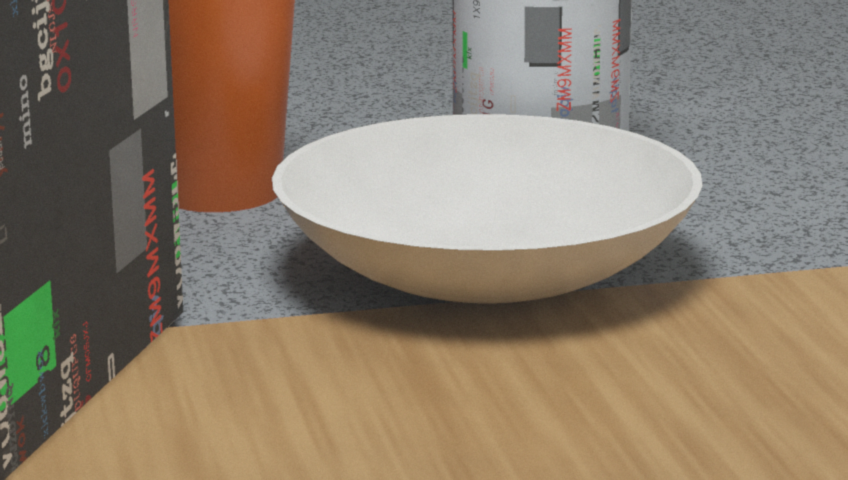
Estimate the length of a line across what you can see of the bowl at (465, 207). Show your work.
True size: about 13.2 cm
Endpoints: (281, 202), (686, 214)
Apparent size = sqrt((686 - 281)^2 + (214 - 202)^2) = 405 px
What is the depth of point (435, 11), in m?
1.095
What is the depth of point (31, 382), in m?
0.599
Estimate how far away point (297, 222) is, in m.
0.705
